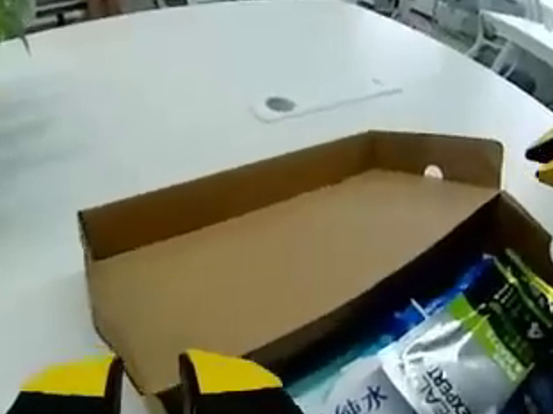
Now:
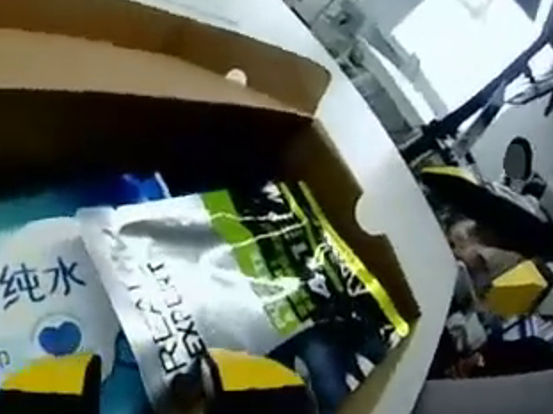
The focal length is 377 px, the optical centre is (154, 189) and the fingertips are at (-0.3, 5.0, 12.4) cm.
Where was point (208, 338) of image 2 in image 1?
[470, 405]
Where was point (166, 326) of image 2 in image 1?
[445, 406]
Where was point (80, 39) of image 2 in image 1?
[303, 197]
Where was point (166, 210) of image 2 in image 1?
[429, 329]
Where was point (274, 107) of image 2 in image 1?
[475, 203]
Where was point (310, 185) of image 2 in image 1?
[514, 248]
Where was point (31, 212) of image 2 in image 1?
[342, 362]
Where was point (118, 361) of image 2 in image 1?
out of view
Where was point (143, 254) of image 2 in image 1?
[423, 367]
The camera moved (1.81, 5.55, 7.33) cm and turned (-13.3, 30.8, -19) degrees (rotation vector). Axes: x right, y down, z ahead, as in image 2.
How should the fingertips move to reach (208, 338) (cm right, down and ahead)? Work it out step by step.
In image 1: (470, 405)
Lens distortion: too large to triangulate
Depth by eye ≈ 12.9 cm
Right of the camera ≈ 2.0 cm
Down from the camera ≈ 5.4 cm
Offset = (right, down, depth) − fingertips = (2.0, 5.4, 12.9) − (-0.3, 5.0, 12.4) = (2.3, 0.4, 0.5) cm
Is that point where the fingertips would close? maybe
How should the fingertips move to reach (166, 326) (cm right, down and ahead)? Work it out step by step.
In image 1: (445, 406)
Lens distortion: too large to triangulate
Depth by eye ≈ 12.6 cm
Right of the camera ≈ 0.4 cm
Down from the camera ≈ 4.8 cm
Offset = (right, down, depth) − fingertips = (0.4, 4.8, 12.6) − (-0.3, 5.0, 12.4) = (0.7, -0.2, 0.2) cm
Is that point where the fingertips would close? yes
